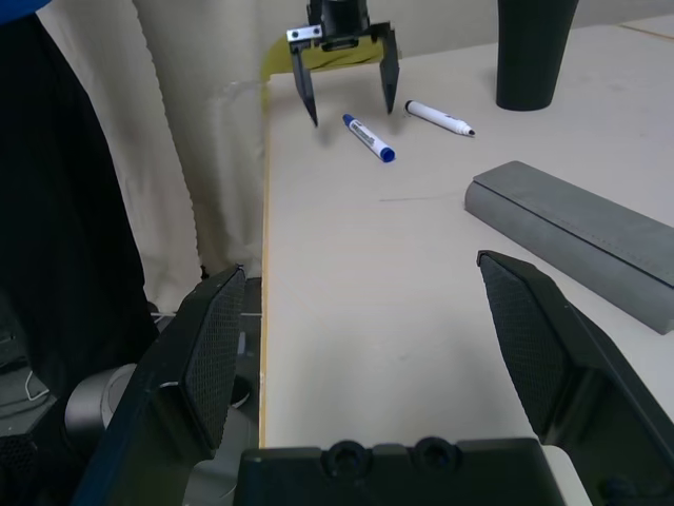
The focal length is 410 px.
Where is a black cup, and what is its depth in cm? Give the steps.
Pixel: (534, 26)
Endpoints: (498, 54), (562, 55)
Size in pixels = √((562 − 498)² + (55 − 54)²) = 64 px
Physical size ≈ 6.4 cm
Distance from the camera = focal length × physical size ÷ size in pixels = 410 × 6.4 ÷ 64 = 41.0 cm
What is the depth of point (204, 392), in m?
0.089
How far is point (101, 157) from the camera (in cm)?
54.5
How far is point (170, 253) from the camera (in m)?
1.255
